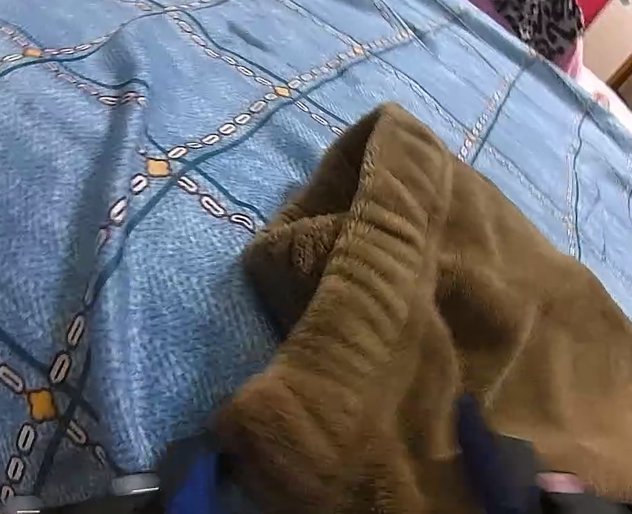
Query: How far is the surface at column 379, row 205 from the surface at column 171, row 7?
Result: approximately 26 centimetres
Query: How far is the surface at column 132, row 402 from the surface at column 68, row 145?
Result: approximately 11 centimetres
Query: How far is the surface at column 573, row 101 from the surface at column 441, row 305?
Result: approximately 64 centimetres
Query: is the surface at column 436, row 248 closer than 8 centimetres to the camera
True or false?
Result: false
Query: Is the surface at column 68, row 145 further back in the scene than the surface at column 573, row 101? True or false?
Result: false
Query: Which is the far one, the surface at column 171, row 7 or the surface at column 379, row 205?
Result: the surface at column 171, row 7
